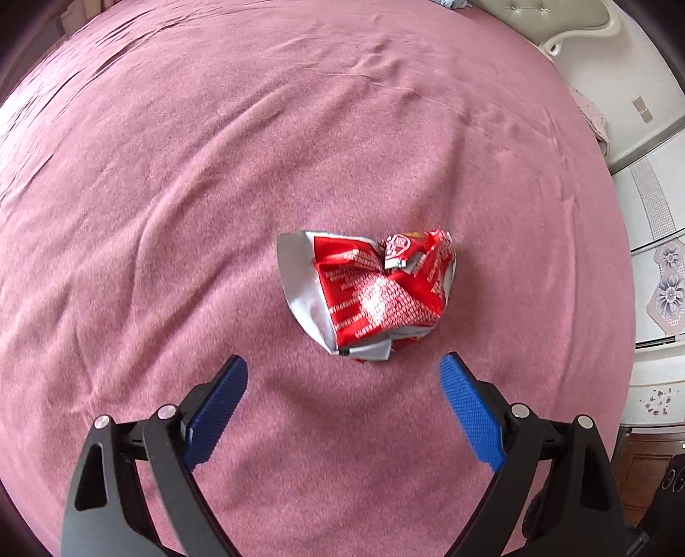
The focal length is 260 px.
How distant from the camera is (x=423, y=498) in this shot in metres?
0.119

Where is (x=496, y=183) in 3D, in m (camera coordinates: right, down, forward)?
(0.128, -0.087, 0.182)

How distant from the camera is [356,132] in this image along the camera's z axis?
0.161 metres

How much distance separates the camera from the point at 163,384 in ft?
0.343

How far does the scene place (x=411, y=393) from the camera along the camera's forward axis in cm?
13.2

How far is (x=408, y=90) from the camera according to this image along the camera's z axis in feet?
0.621

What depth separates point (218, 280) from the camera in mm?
123

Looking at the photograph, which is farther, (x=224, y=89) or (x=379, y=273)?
(x=224, y=89)

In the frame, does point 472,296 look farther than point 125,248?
Yes

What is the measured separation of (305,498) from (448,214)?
0.192 metres

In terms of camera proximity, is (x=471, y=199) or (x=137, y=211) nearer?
(x=137, y=211)

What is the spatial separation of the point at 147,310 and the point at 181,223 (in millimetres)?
51

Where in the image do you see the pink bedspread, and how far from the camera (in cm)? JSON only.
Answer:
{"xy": [171, 180], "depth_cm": 12.6}

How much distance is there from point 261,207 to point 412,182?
0.315 ft

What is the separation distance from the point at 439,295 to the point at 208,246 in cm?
11.9

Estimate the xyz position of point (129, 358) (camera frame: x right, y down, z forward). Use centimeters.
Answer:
(-11.4, 3.8, 10.2)

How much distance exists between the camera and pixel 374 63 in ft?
0.633

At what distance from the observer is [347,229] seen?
0.468 feet
